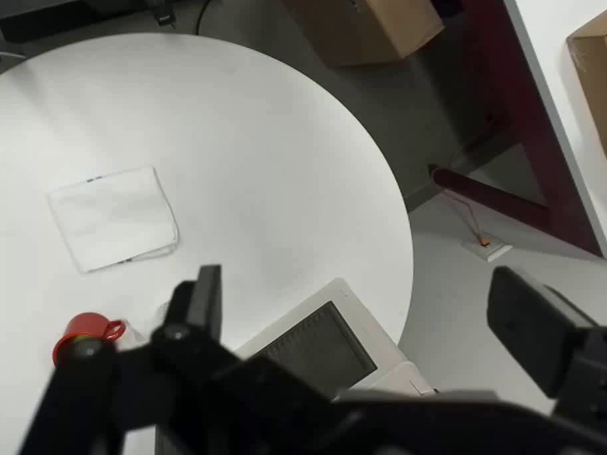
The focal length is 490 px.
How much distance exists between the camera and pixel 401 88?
1.737m

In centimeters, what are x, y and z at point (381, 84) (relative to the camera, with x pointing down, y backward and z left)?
(-49.4, -171.5, -26.4)

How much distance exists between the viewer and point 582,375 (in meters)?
0.101

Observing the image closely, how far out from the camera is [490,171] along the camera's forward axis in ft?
5.546

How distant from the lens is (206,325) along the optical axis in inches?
4.78

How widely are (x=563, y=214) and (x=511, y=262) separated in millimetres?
209

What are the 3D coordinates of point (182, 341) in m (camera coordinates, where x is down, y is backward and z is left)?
(0.026, -0.110, 0.028)

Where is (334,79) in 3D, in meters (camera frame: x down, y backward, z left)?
(-0.501, -1.666, -0.102)

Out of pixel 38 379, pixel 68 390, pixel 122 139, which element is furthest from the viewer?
pixel 38 379

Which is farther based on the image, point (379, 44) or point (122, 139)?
point (379, 44)

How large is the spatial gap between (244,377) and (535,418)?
2.16 inches

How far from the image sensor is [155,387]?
109mm

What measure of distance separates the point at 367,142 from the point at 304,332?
13.90 inches

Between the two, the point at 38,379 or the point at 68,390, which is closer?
the point at 68,390

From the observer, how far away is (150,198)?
803 millimetres

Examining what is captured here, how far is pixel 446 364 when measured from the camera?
1120 millimetres

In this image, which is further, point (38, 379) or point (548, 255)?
point (548, 255)

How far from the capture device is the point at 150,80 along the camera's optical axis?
2.469 ft

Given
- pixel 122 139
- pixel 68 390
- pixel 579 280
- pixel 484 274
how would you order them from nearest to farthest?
pixel 68 390, pixel 122 139, pixel 579 280, pixel 484 274

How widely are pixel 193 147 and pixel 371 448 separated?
768 mm

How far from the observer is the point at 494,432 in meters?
0.092

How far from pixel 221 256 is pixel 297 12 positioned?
3.081 ft

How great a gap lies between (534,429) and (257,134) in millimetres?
765
